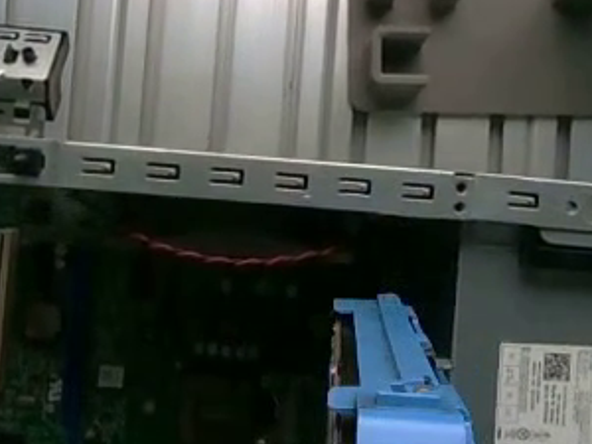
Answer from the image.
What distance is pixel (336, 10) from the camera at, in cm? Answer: ~43.8cm
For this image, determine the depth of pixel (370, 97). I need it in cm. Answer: ~43.5cm
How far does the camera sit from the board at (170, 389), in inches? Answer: ~16.8in
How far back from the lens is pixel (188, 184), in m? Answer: ~0.269m
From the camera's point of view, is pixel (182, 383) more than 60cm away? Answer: no
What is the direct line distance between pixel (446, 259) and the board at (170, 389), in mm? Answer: ~191mm
